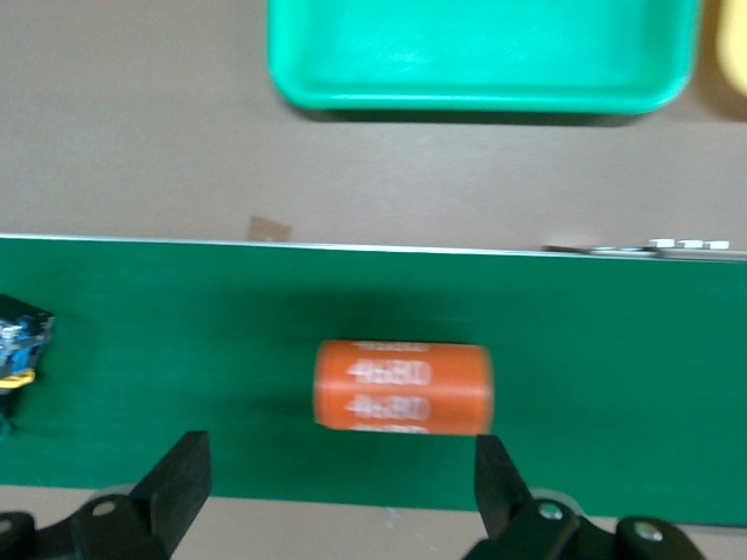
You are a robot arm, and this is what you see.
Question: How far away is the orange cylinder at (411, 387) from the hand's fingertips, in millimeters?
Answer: Estimated at 43 millimeters.

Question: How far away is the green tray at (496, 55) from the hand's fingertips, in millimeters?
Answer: Estimated at 256 millimeters.

